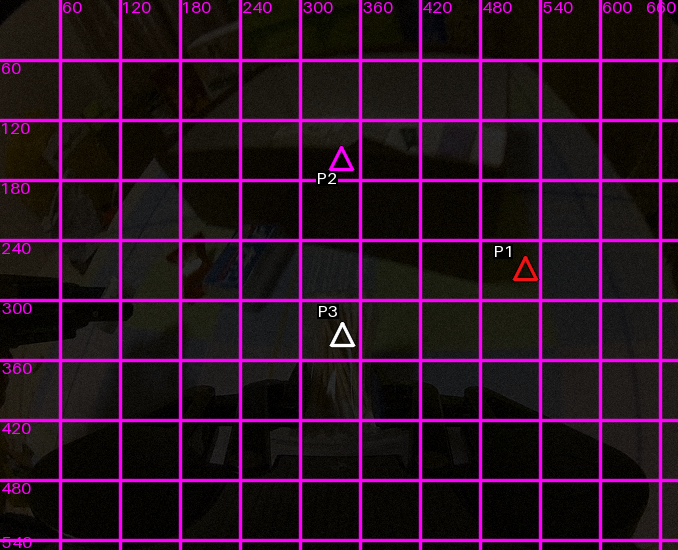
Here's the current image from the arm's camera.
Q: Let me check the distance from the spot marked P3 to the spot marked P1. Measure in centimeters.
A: 18.9 cm.
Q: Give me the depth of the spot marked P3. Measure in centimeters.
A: 13.4 cm.
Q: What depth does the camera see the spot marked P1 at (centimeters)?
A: 23.4 cm.
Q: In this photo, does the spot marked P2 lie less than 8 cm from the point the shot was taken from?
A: No.
